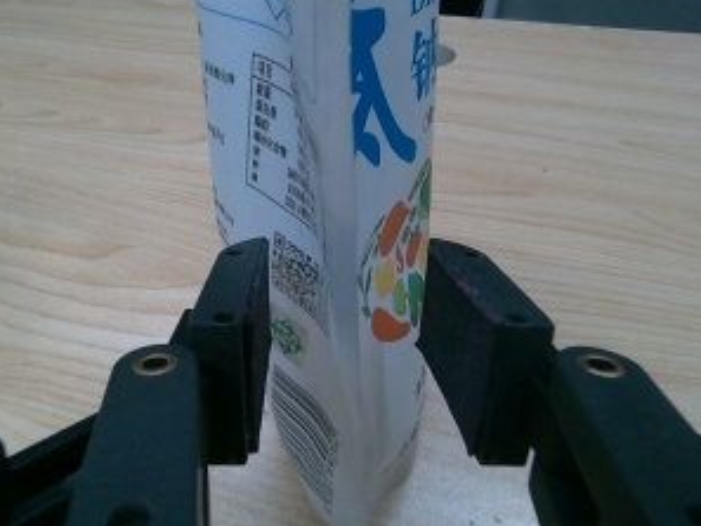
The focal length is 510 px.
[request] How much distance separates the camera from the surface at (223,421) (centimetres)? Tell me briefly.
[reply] The surface at (223,421) appears at a camera distance of 7.5 cm.
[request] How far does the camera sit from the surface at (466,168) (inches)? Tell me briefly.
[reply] The surface at (466,168) lies at roughly 10.5 in from the camera.
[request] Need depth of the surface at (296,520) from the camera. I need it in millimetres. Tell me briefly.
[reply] The surface at (296,520) has a depth from the camera of 141 mm.
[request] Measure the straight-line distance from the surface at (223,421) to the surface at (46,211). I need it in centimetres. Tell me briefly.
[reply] Taking depth into account, the surface at (223,421) and the surface at (46,211) are 22.0 cm apart.
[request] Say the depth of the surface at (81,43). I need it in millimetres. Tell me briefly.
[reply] From where the picture was taken, the surface at (81,43) is about 409 mm away.
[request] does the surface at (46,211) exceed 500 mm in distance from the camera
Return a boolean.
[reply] false
